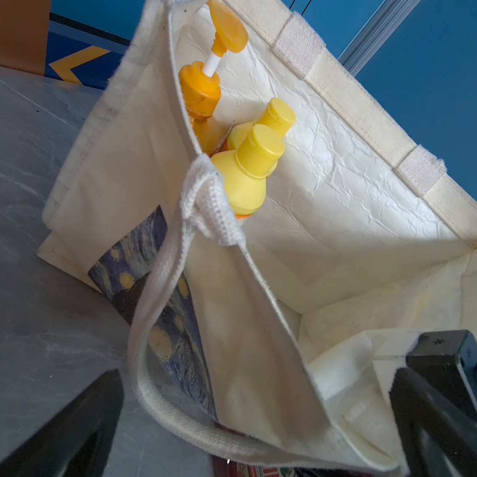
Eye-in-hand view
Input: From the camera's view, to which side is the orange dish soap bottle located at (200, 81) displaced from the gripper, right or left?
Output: Left
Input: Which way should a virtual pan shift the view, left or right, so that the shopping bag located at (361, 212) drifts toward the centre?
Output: Right
